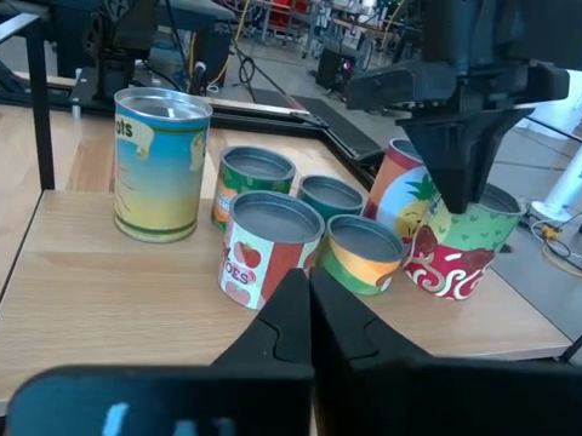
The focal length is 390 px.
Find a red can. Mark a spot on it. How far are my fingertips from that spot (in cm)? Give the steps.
Where the fingertips would meet: at (301, 287), depth ~ 10.9 cm
Red can: at (475, 221), depth ~ 28.5 cm
Ahead = object depth - fingertip depth = 28.5 - 10.9 = 17.6 cm
Right of the fingertips ~ 14.5 cm
Down from the fingertips ~ -1.8 cm
Straight-line distance = sqrt(ahead**2 + right**2 + down**2) = sqrt(17.6**2 + 14.5**2 + (-1.8)**2) = 22.9 cm
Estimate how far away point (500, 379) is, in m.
0.034
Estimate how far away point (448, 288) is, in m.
0.315
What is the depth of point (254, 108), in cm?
74.6
